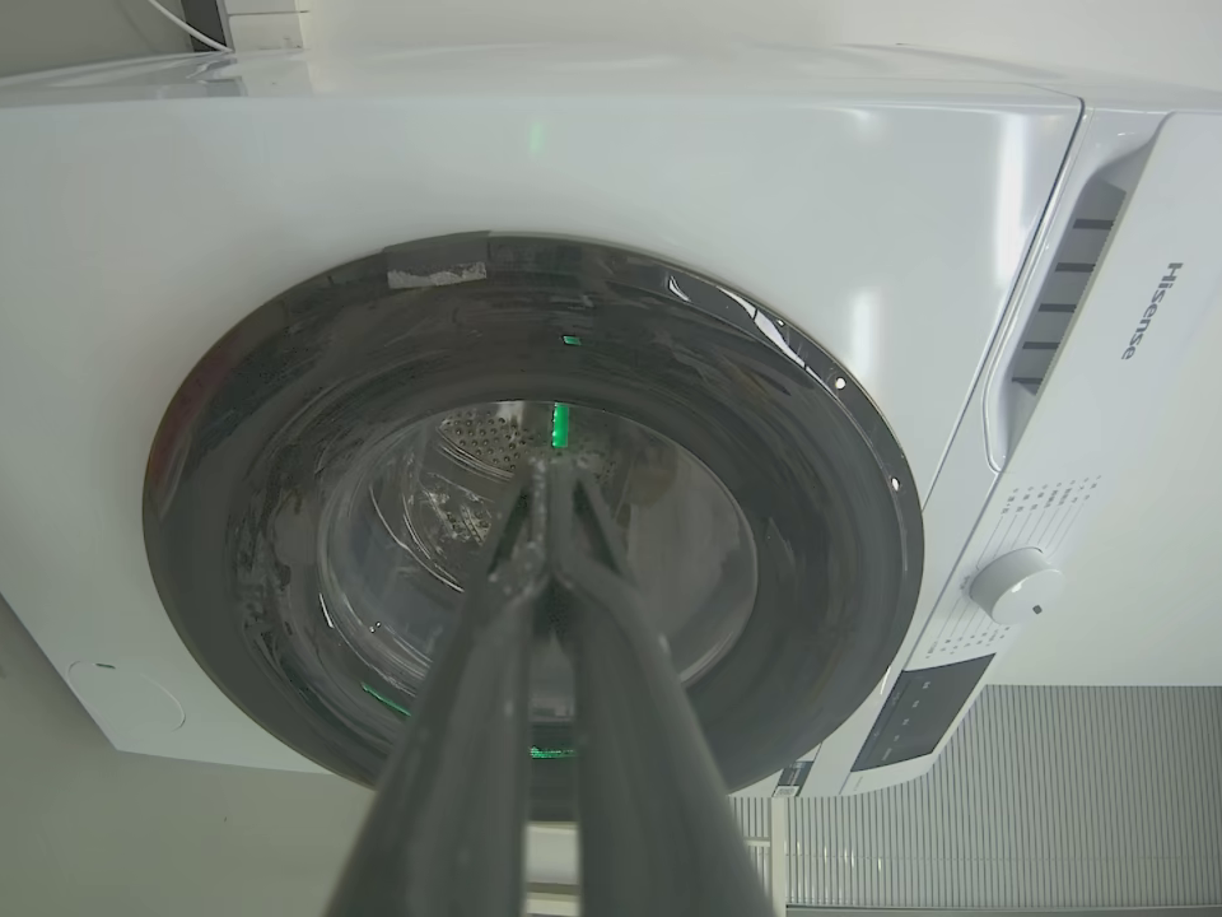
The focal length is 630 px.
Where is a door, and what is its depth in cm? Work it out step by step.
Location: (262, 434)
Endpoints: (143, 504), (920, 517)
Span in the image = √((920 - 143)² + (517 - 504)²) = 777 px
Actual span ≈ 46.0 cm
Depth = focal length × actual span / span in the image = 630 × 46.0 / 777 = 37.3 cm
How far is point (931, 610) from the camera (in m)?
0.47
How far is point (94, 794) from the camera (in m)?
0.63
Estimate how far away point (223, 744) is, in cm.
60.5
